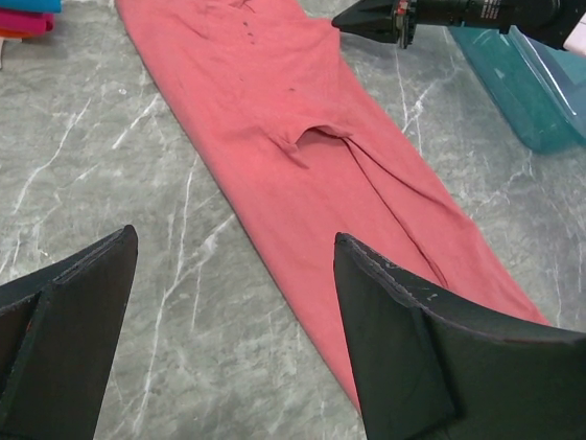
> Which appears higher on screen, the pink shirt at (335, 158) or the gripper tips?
the pink shirt at (335, 158)
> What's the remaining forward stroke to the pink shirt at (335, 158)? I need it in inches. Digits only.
10.2
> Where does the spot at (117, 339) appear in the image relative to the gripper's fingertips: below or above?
below
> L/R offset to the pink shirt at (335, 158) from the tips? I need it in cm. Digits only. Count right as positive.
10.4
